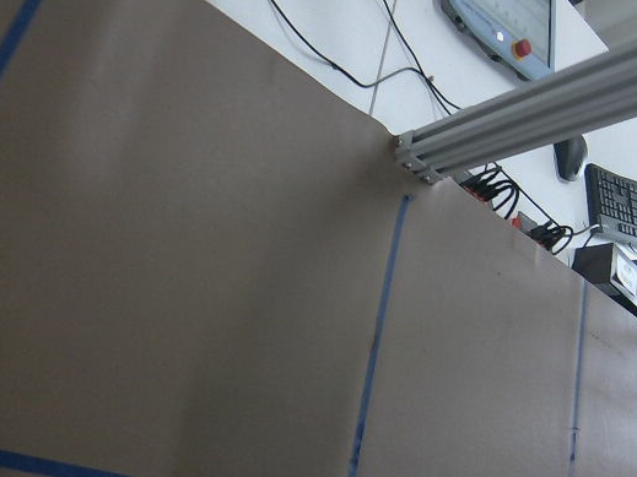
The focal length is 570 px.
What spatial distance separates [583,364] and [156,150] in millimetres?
681

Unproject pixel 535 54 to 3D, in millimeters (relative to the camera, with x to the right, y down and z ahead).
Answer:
(390, -331, 1057)

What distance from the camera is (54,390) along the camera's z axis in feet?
1.210

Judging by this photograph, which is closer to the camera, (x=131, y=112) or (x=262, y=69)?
(x=131, y=112)

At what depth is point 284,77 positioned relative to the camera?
55.2cm

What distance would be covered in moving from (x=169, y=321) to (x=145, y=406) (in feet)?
0.212

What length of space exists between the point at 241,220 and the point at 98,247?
0.126 meters

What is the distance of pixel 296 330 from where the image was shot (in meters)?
0.507

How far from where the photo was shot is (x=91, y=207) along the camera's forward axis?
16.06 inches

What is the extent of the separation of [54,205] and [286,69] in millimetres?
264

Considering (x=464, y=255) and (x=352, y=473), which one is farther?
(x=464, y=255)

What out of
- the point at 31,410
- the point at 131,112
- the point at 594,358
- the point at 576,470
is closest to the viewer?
the point at 31,410

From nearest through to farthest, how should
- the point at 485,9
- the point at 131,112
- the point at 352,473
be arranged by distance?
the point at 131,112
the point at 352,473
the point at 485,9

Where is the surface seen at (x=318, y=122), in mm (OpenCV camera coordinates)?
(0, -115, 571)

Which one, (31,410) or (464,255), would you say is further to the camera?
(464,255)

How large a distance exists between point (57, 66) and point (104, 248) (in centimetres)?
13.6

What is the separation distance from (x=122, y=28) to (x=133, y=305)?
8.61 inches

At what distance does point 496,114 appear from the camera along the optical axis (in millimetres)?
538

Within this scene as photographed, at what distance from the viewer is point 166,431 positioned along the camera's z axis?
1.352 feet

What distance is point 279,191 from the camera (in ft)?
1.714

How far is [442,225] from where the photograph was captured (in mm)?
669

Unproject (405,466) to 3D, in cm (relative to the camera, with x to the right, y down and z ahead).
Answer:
(8.7, 22.7, 56.2)

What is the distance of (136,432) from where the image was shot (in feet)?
1.306
